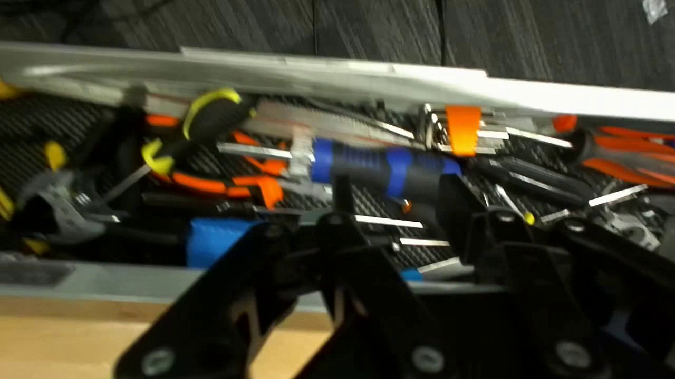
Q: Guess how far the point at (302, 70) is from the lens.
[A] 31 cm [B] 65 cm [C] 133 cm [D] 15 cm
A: [A]
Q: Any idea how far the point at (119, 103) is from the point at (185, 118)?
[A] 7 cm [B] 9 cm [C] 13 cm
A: [A]
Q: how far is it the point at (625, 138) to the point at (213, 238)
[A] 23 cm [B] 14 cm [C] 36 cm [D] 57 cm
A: [C]
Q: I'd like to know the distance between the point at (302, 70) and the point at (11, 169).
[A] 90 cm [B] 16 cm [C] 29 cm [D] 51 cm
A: [C]
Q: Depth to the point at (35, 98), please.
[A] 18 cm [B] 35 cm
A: [B]
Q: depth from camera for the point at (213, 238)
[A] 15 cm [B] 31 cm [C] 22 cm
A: [B]
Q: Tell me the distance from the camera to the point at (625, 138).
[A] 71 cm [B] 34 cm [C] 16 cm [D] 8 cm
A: [B]
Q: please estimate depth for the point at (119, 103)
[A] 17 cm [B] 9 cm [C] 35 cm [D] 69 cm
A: [C]
